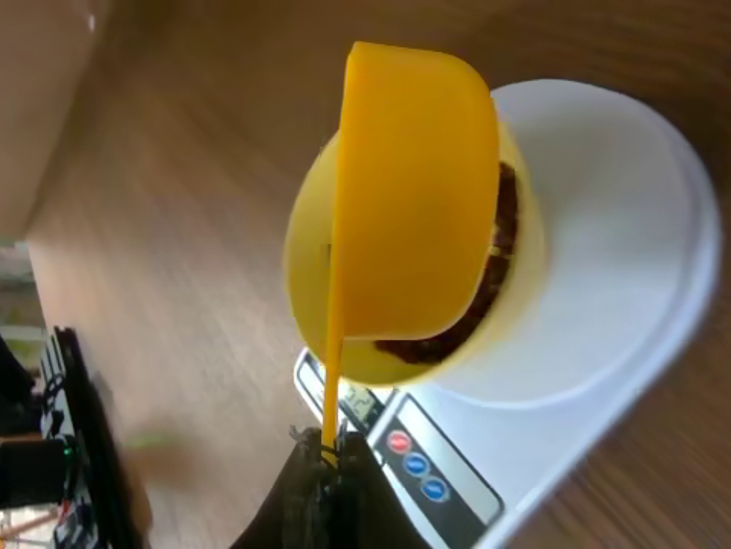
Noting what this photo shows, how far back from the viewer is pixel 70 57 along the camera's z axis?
76.6 cm

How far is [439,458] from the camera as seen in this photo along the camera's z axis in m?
0.23

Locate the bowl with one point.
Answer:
(312, 261)

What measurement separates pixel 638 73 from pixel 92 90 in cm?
78.0

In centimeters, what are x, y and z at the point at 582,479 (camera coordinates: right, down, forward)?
(9.2, 8.7, 21.3)

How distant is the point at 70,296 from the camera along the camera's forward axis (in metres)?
0.65

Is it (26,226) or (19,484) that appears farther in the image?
(26,226)

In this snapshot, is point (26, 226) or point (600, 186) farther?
point (26, 226)

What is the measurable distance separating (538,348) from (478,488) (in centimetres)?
7.1

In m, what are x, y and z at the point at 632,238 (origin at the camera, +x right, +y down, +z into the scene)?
(0.096, -0.013, 0.181)

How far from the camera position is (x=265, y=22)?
0.45 metres

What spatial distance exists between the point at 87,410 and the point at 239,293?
287mm

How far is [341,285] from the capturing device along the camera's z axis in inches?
4.00

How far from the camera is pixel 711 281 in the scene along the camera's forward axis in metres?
0.18

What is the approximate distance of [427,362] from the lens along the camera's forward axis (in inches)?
7.19

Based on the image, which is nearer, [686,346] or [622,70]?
[686,346]

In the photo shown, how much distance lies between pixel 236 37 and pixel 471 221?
456mm

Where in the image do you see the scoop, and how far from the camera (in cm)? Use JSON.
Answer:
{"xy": [413, 192], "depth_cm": 10.2}

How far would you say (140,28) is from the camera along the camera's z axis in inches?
25.68
